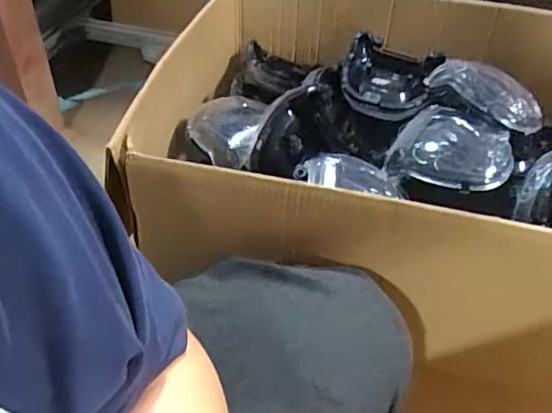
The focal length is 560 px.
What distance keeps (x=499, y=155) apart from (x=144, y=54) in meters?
1.046

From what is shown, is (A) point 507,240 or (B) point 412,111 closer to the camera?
(A) point 507,240

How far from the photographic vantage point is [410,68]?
29.50 inches

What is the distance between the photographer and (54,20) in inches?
54.92

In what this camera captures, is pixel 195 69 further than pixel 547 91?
Yes

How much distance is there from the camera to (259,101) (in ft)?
2.452

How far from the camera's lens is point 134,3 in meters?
1.347

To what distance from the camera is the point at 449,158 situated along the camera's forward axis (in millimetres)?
644

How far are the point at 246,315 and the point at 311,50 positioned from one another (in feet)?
2.040

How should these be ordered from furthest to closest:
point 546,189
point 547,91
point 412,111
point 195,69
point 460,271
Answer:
point 195,69
point 547,91
point 412,111
point 546,189
point 460,271

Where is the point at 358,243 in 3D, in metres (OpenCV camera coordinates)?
(0.080, 0.036, 0.548)

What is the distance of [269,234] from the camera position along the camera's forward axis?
567 millimetres

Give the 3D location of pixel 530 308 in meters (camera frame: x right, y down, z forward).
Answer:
(0.239, 0.096, 0.530)

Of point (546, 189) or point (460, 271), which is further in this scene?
point (546, 189)

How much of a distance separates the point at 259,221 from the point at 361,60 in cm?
33.7

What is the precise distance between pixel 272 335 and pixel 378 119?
0.364m

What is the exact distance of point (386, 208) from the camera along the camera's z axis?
51.9cm

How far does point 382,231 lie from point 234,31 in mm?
557

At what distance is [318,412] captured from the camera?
1.461ft

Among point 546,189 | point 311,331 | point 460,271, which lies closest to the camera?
point 311,331

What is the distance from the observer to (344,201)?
20.77 inches

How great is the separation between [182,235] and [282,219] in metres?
0.108

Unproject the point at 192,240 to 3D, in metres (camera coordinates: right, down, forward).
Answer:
(-0.087, 0.036, 0.584)
